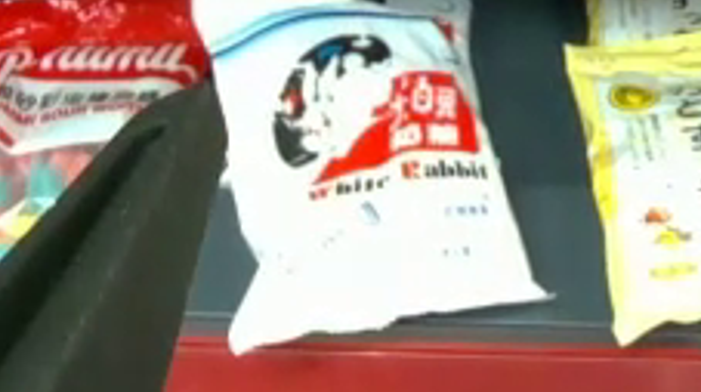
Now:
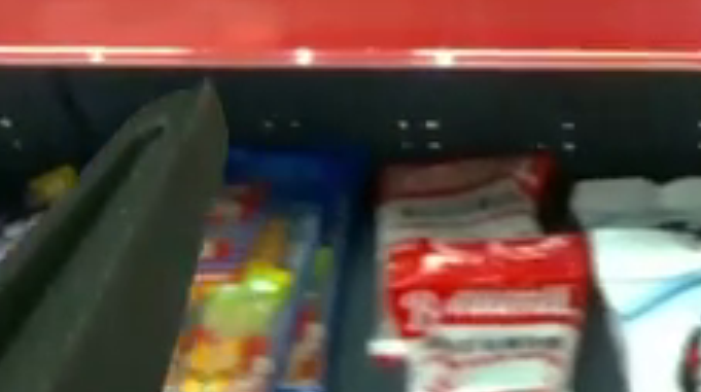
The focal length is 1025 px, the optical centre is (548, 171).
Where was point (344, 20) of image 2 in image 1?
out of view
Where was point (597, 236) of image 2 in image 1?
out of view
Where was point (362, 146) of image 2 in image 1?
out of view
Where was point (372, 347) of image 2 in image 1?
out of view
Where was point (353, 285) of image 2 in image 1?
out of view
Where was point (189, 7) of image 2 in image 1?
out of view
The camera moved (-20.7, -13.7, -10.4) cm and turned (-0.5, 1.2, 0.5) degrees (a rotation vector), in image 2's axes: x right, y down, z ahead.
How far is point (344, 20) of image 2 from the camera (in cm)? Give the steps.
Match in image 1: out of view, so can't triangulate
Depth by eye ≈ 27.1 cm
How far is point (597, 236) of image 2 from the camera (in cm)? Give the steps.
Match in image 1: out of view, so can't triangulate
Depth by eye ≈ 59.2 cm
